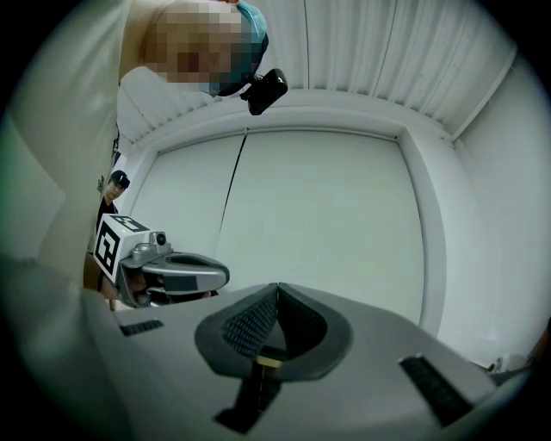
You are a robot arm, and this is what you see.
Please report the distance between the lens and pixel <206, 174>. 1280 mm
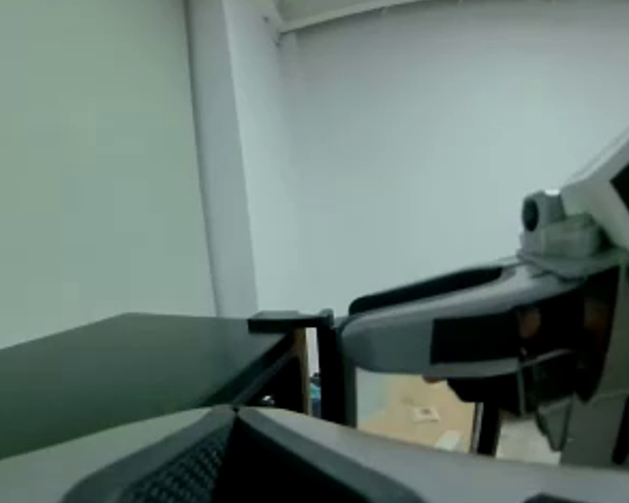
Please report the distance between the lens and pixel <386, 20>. 2202 mm
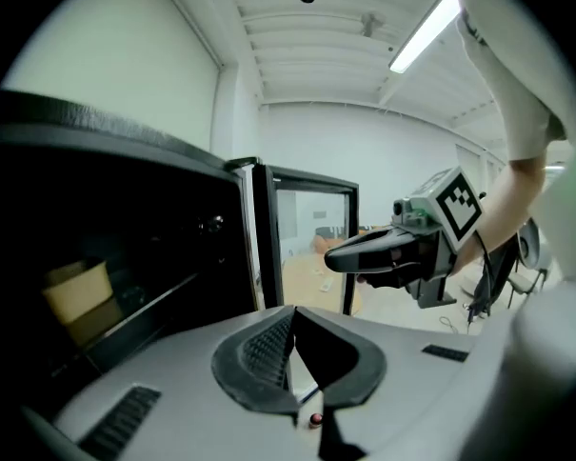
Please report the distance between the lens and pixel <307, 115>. 2018 mm
